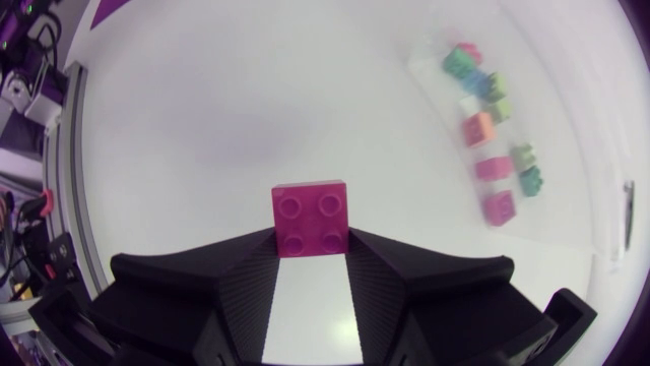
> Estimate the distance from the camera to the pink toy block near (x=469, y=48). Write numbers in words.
fourteen centimetres
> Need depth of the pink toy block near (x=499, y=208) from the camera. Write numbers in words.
eighteen centimetres
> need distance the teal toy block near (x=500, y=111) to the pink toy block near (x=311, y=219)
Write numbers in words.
seventeen centimetres
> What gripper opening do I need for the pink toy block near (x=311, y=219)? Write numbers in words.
three centimetres
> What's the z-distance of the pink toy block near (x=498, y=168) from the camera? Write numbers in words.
seventeen centimetres
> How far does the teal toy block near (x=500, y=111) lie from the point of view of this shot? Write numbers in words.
fourteen centimetres
